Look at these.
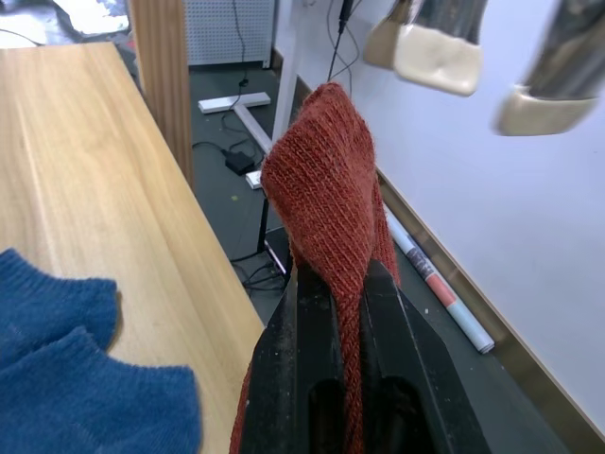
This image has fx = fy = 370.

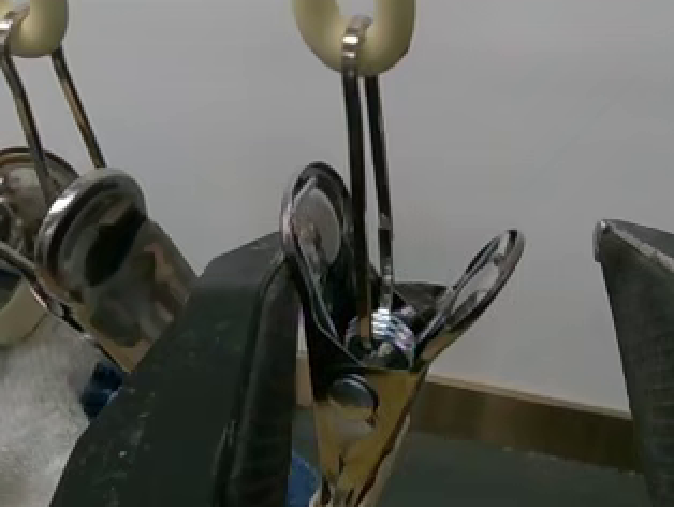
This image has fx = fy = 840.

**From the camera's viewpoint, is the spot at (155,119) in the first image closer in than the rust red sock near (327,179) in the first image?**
No

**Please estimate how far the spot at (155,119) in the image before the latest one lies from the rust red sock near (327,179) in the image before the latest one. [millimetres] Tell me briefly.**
About 368 millimeters, straight-line.

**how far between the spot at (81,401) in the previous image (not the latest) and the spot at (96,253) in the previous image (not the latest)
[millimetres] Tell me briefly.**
Somewhere around 97 millimeters.

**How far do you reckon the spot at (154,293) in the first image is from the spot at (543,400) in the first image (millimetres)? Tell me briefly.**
1047 millimeters

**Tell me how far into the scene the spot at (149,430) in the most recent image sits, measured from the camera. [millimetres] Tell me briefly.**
The depth is 70 millimeters.

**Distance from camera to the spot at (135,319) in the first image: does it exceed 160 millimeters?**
Yes

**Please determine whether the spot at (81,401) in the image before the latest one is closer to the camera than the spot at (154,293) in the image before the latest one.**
Yes

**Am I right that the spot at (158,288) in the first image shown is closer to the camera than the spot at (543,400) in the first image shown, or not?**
Yes

